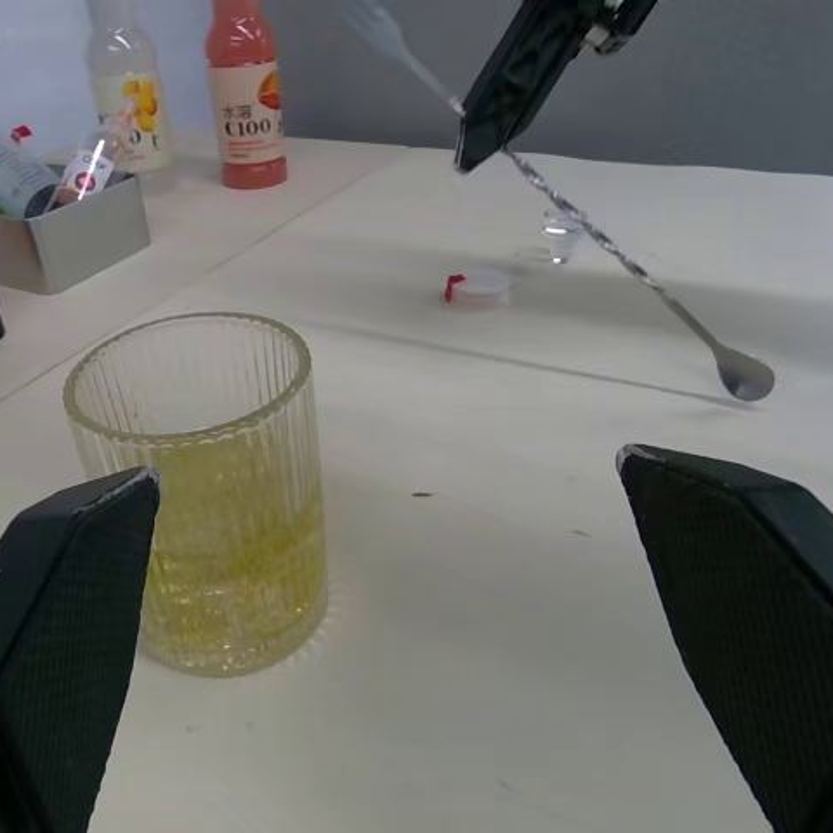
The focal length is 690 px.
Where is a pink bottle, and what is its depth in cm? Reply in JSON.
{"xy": [245, 87], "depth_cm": 60.2}
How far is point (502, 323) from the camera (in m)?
0.395
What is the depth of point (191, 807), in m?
0.183
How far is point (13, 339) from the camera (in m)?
0.421
